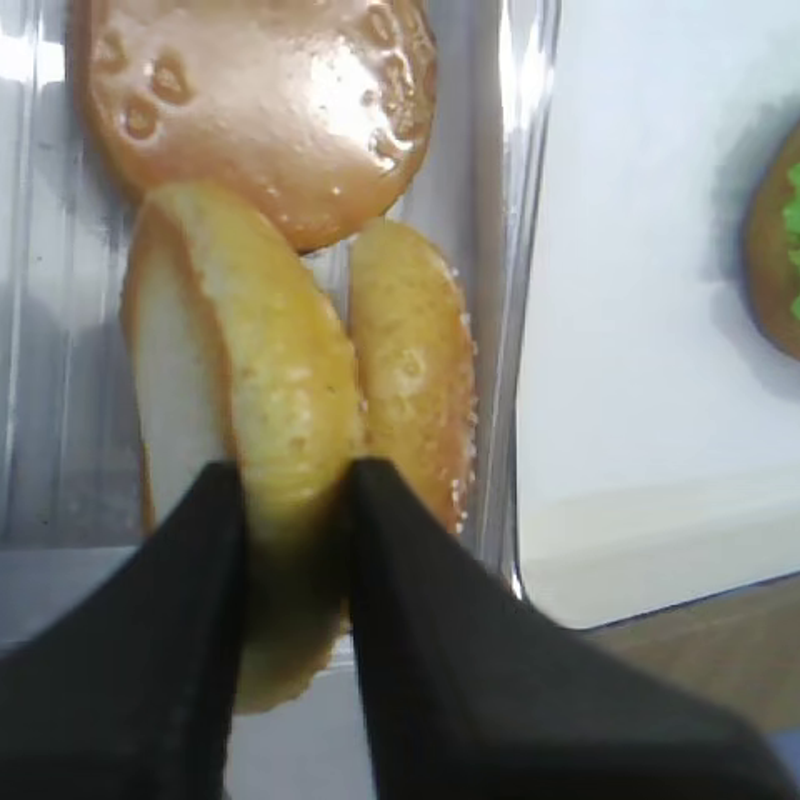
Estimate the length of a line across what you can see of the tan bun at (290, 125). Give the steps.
Actual size ≈ 8.8 cm
Edges: (87, 125), (430, 125)
Size in the image = 430 − 87 = 343 px
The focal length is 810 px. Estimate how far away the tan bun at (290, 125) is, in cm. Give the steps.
Depth = focal length × actual size ÷ size in the image = 810 × 8.8 ÷ 343 = 20.8 cm
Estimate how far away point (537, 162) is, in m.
0.257
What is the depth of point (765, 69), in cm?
28.7
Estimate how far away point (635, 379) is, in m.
0.281
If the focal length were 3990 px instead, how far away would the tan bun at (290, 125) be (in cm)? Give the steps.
Depth = focal length × actual size ÷ size in the image = 3990 × 8.8 ÷ 343 = 102.4 cm
